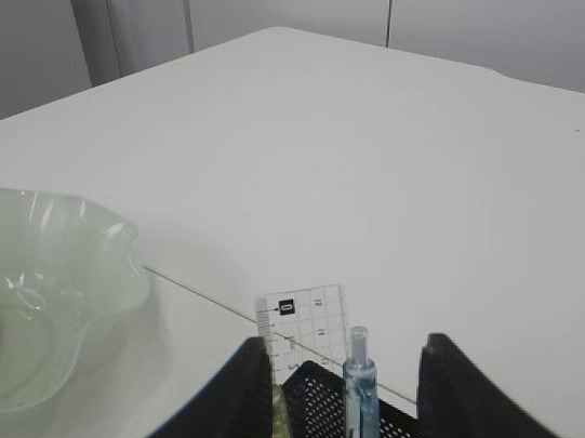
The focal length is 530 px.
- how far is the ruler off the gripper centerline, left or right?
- Left 1.4 centimeters.
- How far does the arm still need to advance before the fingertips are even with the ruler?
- 5.4 centimeters.
